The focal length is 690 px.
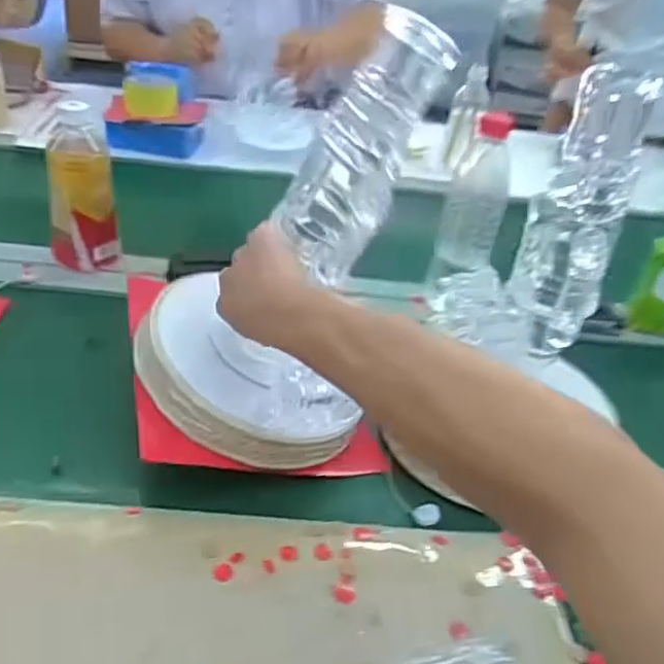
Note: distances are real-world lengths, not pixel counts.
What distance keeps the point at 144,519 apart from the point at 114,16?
123.5 centimetres

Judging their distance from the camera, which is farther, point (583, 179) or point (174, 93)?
point (174, 93)

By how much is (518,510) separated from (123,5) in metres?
1.443

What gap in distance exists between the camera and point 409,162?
1.279m

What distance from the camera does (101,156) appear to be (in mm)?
741

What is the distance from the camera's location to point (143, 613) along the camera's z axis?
1.524 feet

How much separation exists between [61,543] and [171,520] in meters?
0.080

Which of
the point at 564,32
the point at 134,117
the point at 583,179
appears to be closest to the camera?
the point at 583,179

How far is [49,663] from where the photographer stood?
0.428m

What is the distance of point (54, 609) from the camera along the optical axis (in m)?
0.460

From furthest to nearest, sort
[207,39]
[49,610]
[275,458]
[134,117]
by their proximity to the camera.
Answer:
[207,39]
[134,117]
[275,458]
[49,610]

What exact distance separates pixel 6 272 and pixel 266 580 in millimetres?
503

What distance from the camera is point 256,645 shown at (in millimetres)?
457

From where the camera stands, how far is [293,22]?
138.5cm

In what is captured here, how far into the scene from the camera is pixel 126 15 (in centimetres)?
141.7

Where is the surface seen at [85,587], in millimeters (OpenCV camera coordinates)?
(-171, 178, 477)

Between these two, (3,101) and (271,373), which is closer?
(271,373)

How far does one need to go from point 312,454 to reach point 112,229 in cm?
38.9

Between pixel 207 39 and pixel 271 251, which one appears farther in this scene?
pixel 207 39

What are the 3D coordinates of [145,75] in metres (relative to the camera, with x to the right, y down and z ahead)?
(-0.302, -0.415, 1.113)

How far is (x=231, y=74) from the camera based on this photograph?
128.4 centimetres

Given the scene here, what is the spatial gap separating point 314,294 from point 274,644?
236 millimetres

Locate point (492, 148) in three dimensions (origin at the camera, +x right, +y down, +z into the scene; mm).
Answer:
(172, -196, 742)
